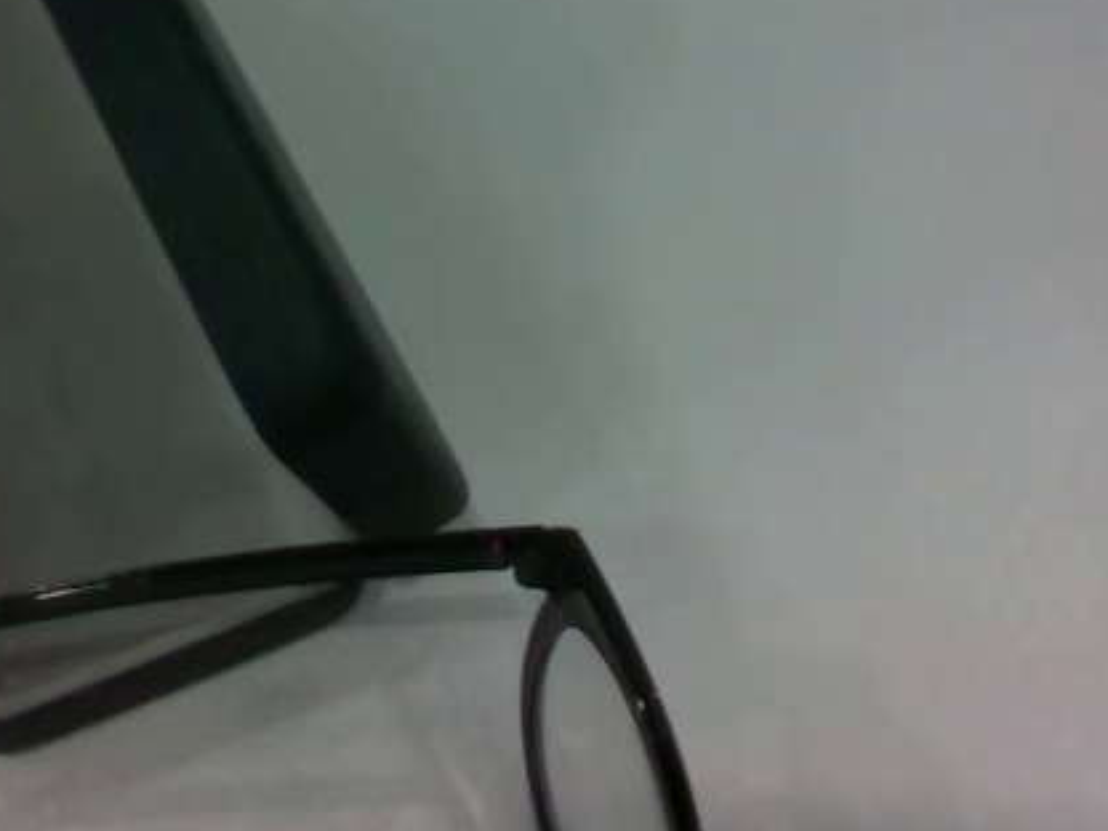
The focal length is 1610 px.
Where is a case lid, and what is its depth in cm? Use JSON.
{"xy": [310, 363], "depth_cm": 18.5}
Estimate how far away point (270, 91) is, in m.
0.310
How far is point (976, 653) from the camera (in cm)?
26.5
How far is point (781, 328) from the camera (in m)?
0.297
